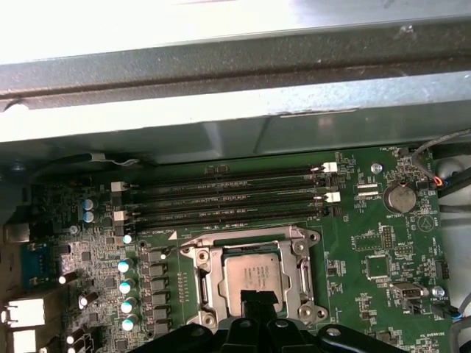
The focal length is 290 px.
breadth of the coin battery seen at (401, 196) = 0.023 m
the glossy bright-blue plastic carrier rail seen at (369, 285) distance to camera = not in frame
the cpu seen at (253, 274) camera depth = 0.205 m
